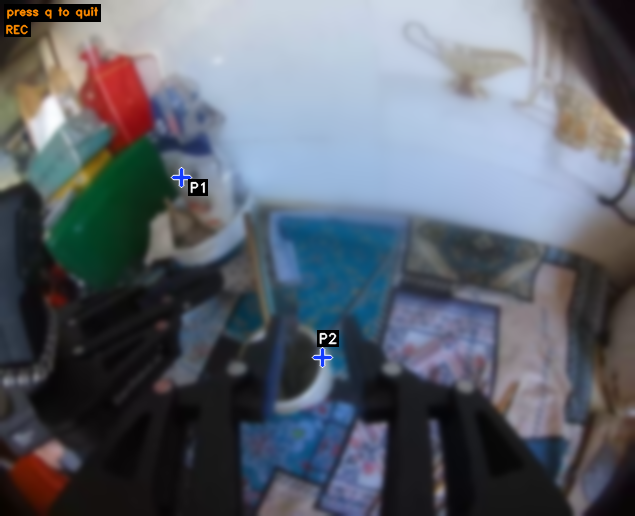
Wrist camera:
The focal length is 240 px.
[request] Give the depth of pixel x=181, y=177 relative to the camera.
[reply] 0.291 m.
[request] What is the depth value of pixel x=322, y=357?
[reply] 0.220 m.
